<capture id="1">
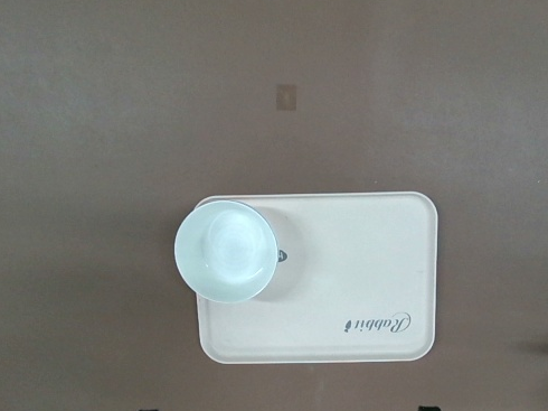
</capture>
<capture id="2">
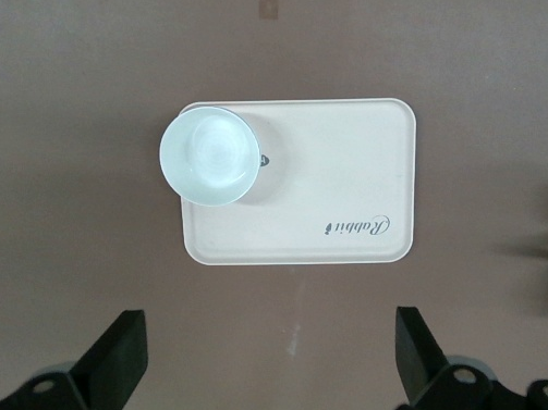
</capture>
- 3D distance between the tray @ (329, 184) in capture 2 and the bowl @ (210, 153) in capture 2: 15.9 centimetres
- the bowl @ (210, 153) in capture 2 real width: 12.1 centimetres
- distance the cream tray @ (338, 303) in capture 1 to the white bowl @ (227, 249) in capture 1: 15.8 centimetres
